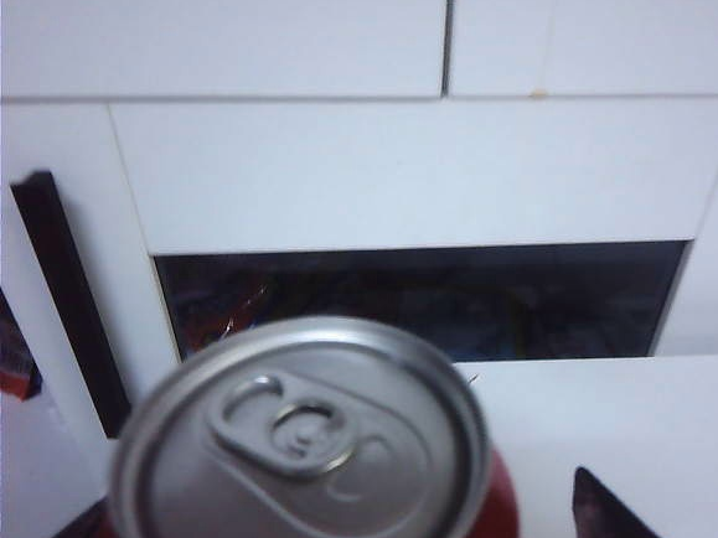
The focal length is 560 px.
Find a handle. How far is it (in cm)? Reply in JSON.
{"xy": [37, 198], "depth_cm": 22.2}
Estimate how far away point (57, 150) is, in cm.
22.3
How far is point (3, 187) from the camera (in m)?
0.23
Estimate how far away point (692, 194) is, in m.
0.27
